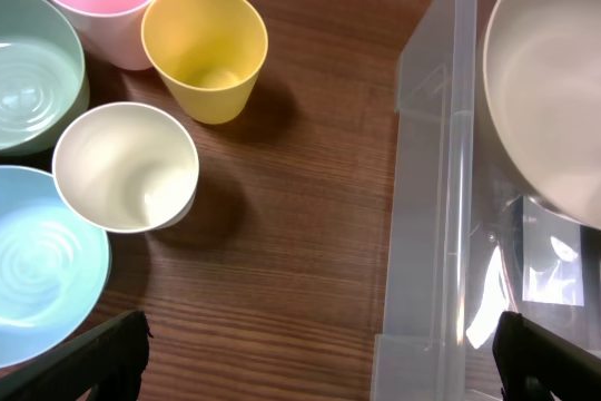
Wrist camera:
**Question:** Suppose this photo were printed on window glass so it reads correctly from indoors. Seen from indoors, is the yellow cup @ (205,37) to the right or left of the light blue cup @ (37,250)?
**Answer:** right

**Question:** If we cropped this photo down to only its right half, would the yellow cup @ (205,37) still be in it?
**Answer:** no

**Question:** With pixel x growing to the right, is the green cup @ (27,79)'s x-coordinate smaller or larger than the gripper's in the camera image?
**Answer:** smaller

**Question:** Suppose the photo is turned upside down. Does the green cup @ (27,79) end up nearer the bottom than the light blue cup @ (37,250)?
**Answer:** yes

